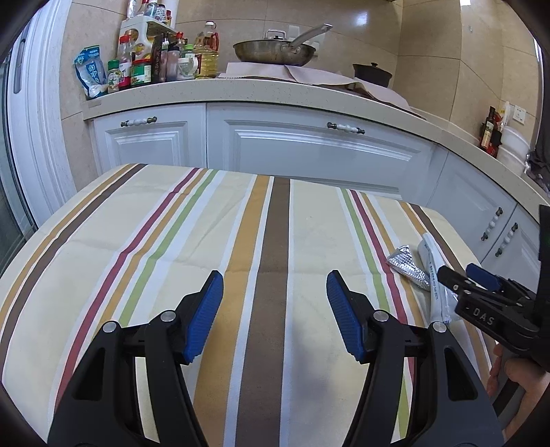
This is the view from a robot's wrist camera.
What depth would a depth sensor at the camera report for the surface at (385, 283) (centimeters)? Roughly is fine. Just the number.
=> 21
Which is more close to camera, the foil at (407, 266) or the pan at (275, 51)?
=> foil
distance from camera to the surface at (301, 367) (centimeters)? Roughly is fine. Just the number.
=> 14
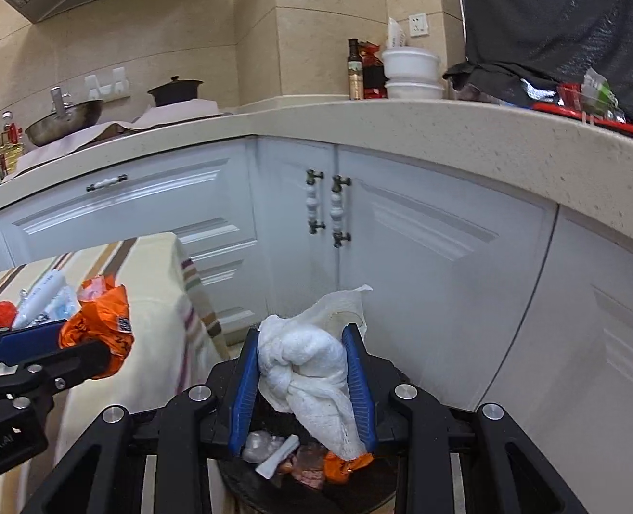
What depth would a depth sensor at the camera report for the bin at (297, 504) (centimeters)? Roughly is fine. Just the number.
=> 28
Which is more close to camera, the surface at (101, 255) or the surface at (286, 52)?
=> surface at (101, 255)
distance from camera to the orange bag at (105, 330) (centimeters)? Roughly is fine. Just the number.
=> 12
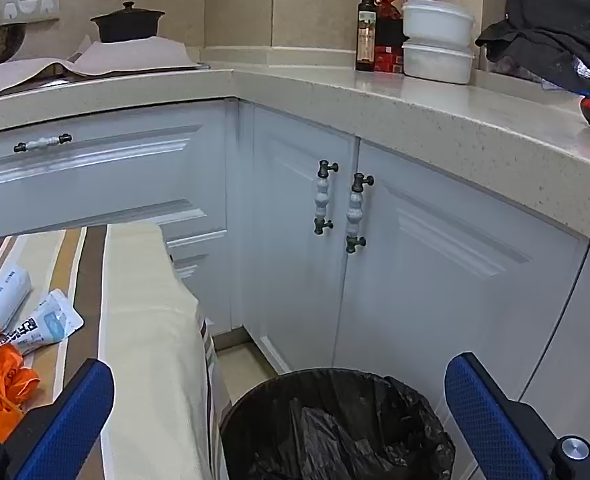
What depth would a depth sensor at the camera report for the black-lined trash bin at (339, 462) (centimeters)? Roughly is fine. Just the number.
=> 49
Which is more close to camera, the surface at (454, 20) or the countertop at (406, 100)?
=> countertop at (406, 100)
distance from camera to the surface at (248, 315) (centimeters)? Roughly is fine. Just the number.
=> 108
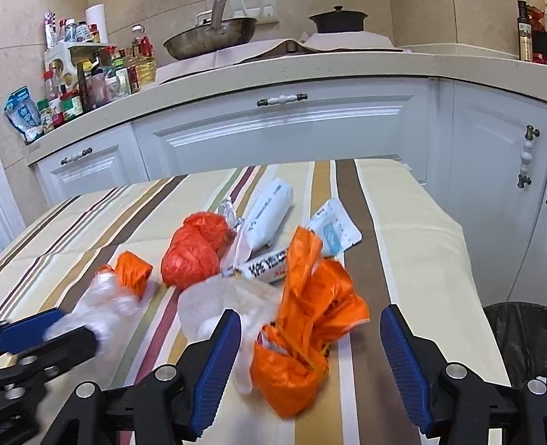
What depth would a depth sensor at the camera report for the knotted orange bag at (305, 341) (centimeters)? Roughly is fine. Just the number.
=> 13
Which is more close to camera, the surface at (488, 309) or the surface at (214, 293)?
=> surface at (214, 293)
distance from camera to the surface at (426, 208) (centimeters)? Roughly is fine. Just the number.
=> 28
